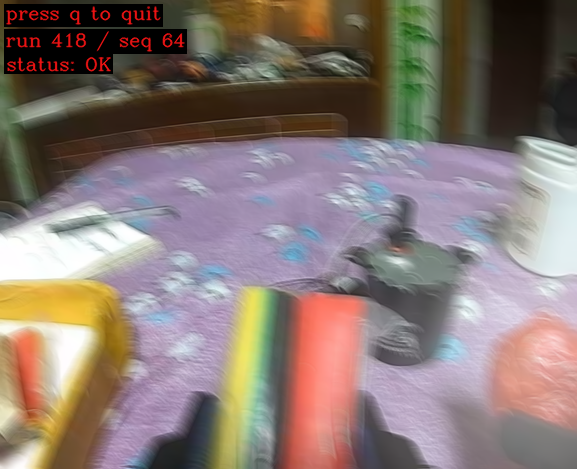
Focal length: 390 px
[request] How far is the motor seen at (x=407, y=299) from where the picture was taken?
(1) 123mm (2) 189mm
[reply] (2) 189mm
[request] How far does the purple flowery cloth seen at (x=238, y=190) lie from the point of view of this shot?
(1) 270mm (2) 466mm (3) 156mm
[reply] (2) 466mm
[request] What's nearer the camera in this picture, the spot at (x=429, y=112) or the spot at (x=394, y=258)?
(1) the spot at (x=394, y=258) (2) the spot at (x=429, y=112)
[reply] (1) the spot at (x=394, y=258)
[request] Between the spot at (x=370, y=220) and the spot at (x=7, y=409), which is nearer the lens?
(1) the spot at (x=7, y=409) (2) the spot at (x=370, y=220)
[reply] (1) the spot at (x=7, y=409)
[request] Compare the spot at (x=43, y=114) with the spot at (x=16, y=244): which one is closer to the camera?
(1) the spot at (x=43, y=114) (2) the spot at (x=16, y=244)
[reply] (2) the spot at (x=16, y=244)
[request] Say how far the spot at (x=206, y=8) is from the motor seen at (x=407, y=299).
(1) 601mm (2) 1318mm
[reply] (2) 1318mm
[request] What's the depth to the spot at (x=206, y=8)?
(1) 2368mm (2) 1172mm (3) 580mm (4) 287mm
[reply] (2) 1172mm
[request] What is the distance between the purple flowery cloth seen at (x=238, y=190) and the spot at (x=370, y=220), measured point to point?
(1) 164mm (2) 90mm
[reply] (1) 164mm
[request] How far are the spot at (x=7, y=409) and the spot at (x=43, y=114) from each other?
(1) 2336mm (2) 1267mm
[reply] (2) 1267mm
